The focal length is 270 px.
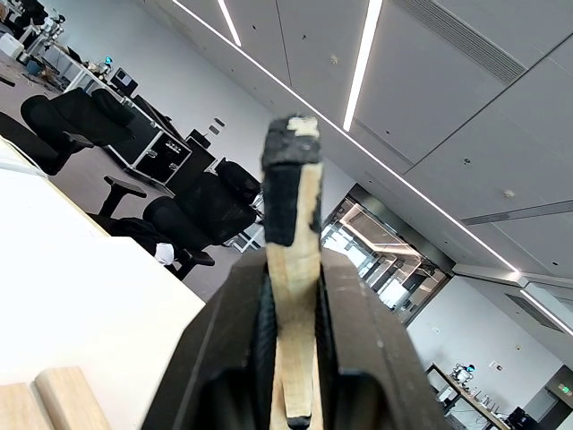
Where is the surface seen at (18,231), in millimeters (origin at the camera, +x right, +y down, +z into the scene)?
(-454, -5, 445)

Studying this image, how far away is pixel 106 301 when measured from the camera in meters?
0.460

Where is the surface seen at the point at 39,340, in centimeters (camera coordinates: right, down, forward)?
(-30.4, 12.8, 32.4)

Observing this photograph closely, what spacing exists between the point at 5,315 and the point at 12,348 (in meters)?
0.049

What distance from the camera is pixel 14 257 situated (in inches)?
15.61

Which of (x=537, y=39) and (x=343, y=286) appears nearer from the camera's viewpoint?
(x=343, y=286)

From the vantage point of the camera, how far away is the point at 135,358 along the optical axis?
0.405 m

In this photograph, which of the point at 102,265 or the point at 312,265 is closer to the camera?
the point at 312,265

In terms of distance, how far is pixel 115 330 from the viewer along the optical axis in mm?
423

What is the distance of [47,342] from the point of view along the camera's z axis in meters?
0.330

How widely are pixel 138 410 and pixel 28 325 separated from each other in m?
0.171

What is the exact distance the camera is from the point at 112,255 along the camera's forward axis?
58.1 centimetres

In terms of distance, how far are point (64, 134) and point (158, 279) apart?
140.1 cm

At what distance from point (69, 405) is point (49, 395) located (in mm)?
22

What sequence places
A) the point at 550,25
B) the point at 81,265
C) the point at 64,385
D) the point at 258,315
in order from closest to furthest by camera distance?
the point at 258,315 < the point at 64,385 < the point at 81,265 < the point at 550,25

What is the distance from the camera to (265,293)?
70mm

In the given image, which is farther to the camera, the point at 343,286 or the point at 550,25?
the point at 550,25

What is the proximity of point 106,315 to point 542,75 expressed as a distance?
8.357 ft

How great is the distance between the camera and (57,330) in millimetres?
353

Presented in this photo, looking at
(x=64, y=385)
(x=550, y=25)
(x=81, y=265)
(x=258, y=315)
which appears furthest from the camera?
(x=550, y=25)

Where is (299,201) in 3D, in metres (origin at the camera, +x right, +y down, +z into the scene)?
(0.002, -0.008, 0.063)

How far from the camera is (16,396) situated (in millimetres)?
242

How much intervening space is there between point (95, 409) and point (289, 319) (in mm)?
349
